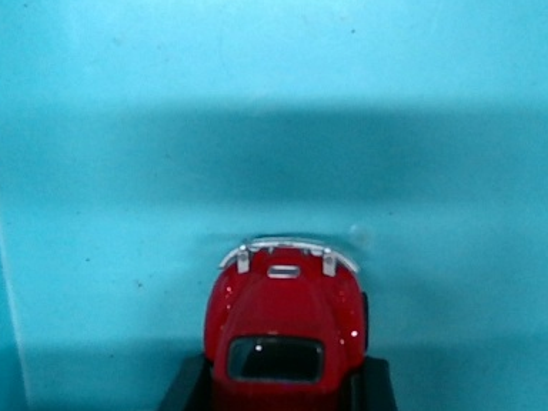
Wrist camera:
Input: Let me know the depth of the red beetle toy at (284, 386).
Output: 134 millimetres
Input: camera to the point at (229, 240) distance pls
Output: 169 millimetres
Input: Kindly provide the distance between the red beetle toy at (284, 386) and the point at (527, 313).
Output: 87 millimetres
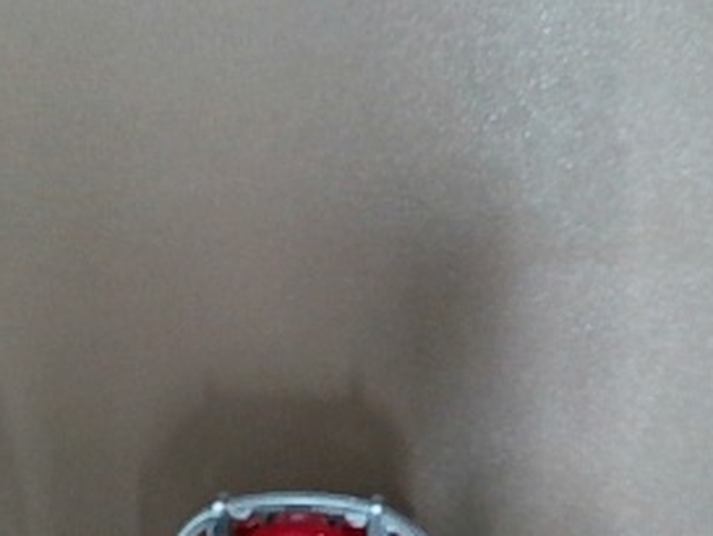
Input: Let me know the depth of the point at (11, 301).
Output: 154 millimetres
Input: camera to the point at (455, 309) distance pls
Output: 153 millimetres
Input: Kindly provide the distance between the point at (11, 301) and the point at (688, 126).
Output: 104 millimetres
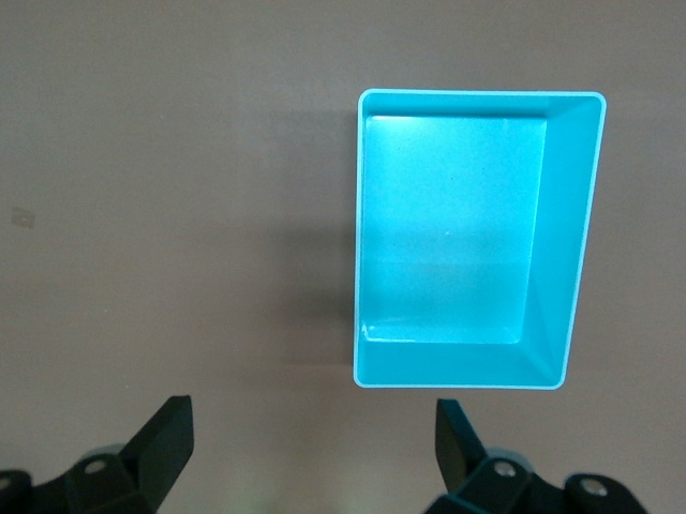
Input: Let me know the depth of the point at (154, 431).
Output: 124 millimetres
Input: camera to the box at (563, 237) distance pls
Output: 462 millimetres
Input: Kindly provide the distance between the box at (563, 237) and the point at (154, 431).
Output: 459 millimetres
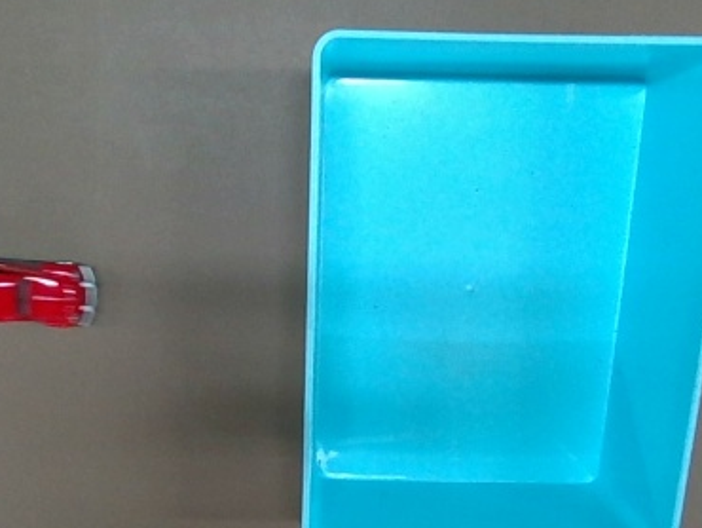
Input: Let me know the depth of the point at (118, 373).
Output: 528 millimetres
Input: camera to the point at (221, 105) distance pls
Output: 506 millimetres
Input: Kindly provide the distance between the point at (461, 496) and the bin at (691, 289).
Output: 212 millimetres
